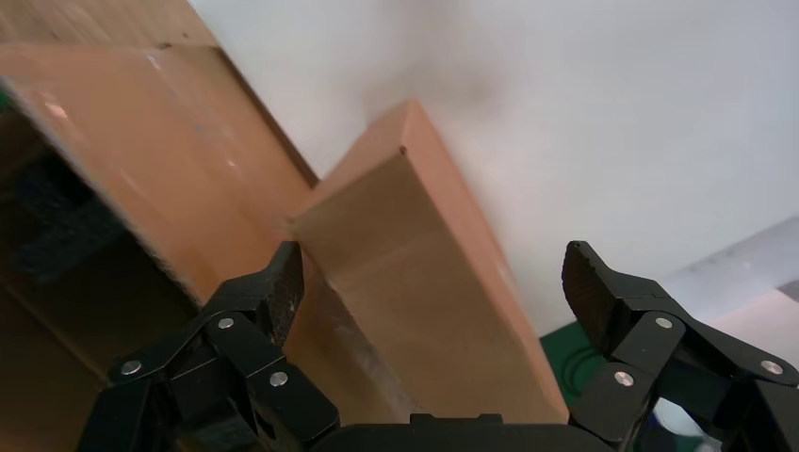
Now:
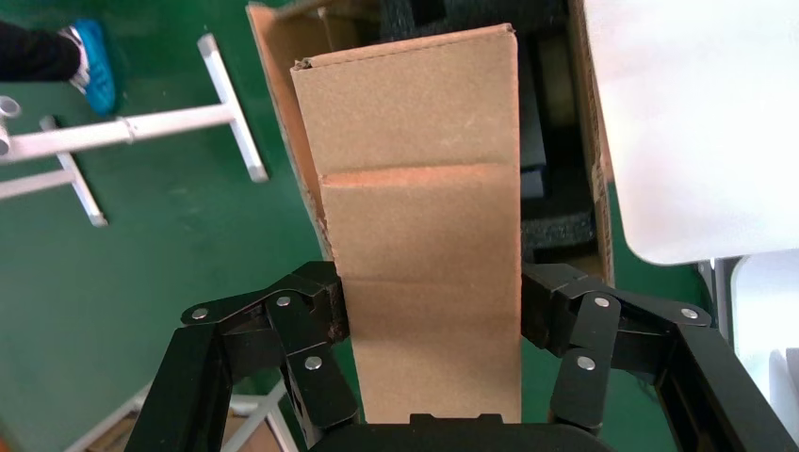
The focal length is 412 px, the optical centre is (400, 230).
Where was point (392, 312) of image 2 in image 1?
moved
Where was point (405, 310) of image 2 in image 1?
moved
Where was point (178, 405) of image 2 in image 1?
on the gripper
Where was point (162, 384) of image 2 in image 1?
on the gripper
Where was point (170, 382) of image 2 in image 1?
on the gripper
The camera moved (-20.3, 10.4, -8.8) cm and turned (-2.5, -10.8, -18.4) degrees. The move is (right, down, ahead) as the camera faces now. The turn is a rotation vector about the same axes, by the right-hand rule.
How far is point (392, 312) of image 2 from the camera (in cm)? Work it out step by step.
Match in image 1: it moved, so can't triangulate
Estimated depth: about 13.3 cm
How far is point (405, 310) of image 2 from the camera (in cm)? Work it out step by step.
Match in image 1: it moved, so can't triangulate
Estimated depth: about 13.2 cm
